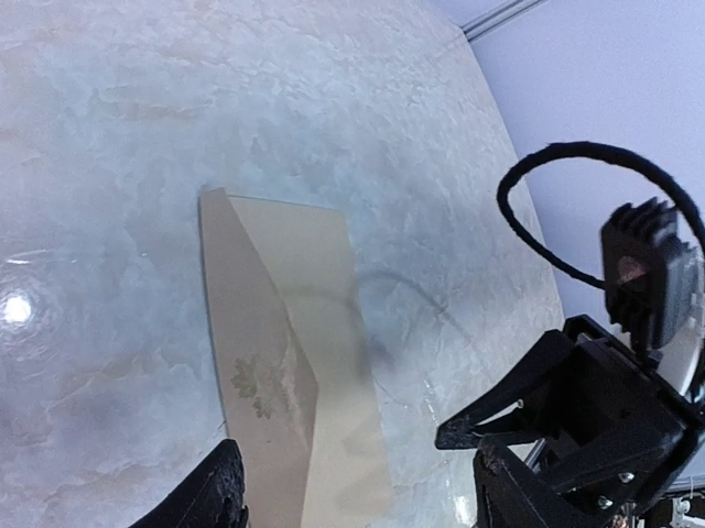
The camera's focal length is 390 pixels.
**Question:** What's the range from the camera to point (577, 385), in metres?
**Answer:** around 0.164 m

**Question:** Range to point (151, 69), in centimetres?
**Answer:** around 19.9 cm

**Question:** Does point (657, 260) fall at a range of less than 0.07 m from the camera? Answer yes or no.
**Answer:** no

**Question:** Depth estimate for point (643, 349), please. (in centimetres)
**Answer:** around 12.3 cm

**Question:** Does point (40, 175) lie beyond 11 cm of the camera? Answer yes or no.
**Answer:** yes

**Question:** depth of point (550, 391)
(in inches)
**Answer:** around 6.7 in

